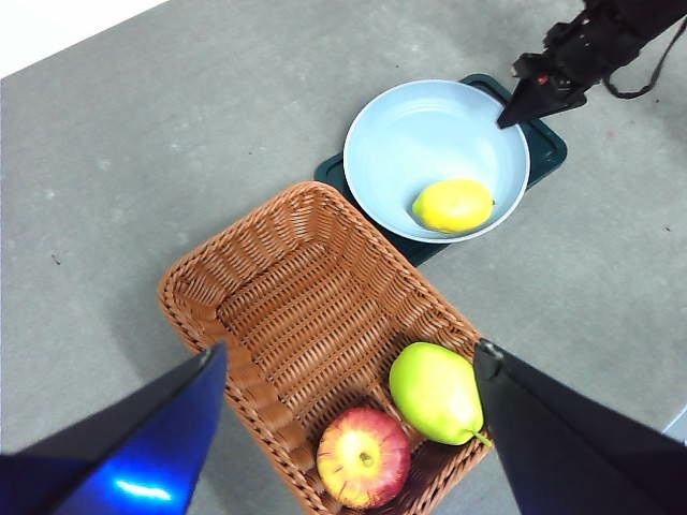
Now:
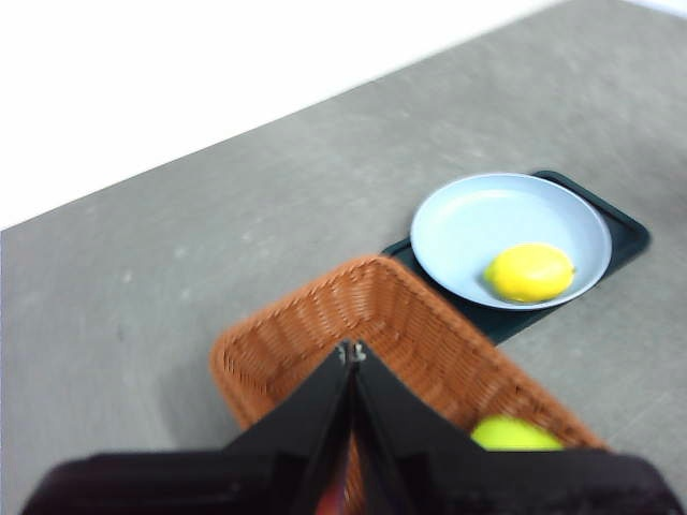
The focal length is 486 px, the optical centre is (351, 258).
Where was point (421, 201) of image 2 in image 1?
[356, 110]
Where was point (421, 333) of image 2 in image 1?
[358, 257]
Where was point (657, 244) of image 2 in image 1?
[571, 157]
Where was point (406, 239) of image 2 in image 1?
[341, 154]
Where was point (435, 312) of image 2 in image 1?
[371, 242]
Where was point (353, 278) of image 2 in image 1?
[294, 204]
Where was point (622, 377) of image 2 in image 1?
[525, 288]
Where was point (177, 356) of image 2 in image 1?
[121, 280]
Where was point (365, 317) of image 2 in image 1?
[305, 238]
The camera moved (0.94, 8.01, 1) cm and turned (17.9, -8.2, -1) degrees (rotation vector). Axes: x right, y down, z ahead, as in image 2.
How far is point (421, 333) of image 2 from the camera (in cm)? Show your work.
In image 1: (358, 257)
Lens distortion: small
Without the rotation = (358, 257) rotated by (-17.9, 8.2, 1) degrees = (430, 416)
Shift in y = 416 - 333 = 83 px
Pixels from centre = 416 - 258 = 158 px
Depth = (focal length * move down - pixels from centre * move ahead) / shift = (486 * 8.01 - 158 * 1) / 83 = (3892.86 - 158) / 83 = 3734.86 / 83 = 45.0 cm
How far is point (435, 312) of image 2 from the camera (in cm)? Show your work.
In image 1: (371, 242)
Lens distortion: small
Without the rotation = (371, 242) rotated by (-17.9, 8.2, 1) degrees = (443, 400)
Shift in y = 400 - 312 = 88 px
Pixels from centre = 400 - 258 = 142 px
Depth = (focal length * move down - pixels from centre * move ahead) / shift = (486 * 8.01 - 142 * 1) / 88 = (3892.86 - 142) / 88 = 3750.86 / 88 = 42.6 cm
